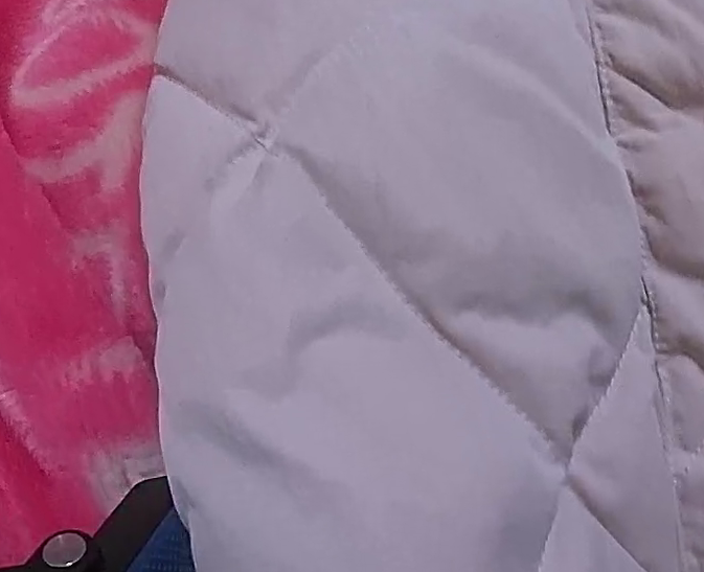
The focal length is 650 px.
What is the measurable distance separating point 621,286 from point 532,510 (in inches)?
1.56

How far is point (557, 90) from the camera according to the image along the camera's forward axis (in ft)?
0.330

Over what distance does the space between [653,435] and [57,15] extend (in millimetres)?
180

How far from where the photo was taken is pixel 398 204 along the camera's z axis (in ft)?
0.299

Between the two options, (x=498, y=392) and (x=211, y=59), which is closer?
(x=498, y=392)

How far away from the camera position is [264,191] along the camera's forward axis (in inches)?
3.68

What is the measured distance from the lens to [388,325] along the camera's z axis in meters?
0.086

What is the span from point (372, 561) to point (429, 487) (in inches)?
0.47

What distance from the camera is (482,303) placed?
0.089 metres

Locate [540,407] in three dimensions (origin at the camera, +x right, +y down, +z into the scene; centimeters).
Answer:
(2.6, 1.8, 8.8)

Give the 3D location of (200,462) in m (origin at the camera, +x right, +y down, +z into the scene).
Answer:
(-0.021, 0.023, 0.083)

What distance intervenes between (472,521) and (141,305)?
7.6 centimetres

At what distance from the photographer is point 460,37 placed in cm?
10.1

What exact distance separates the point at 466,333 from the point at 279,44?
2.31 inches

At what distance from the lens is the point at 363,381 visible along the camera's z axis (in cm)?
8.2

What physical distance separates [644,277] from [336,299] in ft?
0.178

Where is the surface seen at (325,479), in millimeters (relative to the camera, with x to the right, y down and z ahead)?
(-4, 23, 77)

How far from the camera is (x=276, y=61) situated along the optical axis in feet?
0.343

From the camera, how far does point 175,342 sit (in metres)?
0.090

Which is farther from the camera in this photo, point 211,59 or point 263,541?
point 211,59
